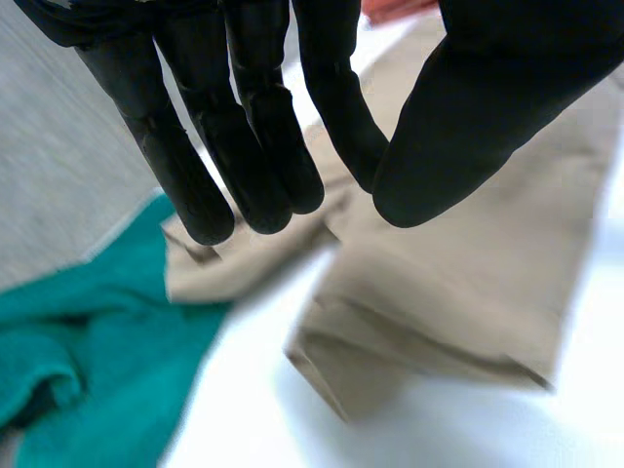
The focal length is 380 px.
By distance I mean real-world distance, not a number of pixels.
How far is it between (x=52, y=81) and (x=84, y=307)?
1.611ft

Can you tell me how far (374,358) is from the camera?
0.239m

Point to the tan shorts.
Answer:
[458,293]

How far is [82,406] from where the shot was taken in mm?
297

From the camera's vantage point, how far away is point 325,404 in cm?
23.3

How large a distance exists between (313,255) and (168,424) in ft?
0.547

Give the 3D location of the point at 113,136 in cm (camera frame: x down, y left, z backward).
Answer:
(-18.8, 37.2, -71.0)

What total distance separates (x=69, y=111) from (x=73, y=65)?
78 millimetres

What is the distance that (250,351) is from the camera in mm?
284

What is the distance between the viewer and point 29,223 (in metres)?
0.655

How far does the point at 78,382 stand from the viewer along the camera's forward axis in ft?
1.006

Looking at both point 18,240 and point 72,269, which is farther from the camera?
point 18,240

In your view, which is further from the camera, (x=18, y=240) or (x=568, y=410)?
(x=18, y=240)

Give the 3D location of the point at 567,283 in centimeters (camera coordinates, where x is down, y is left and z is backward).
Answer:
(2.7, -15.1, -22.4)

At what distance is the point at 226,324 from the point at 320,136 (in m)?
0.280

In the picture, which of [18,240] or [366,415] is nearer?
[366,415]

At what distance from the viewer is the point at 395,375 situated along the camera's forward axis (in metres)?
0.227

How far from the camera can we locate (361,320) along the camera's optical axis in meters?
0.259
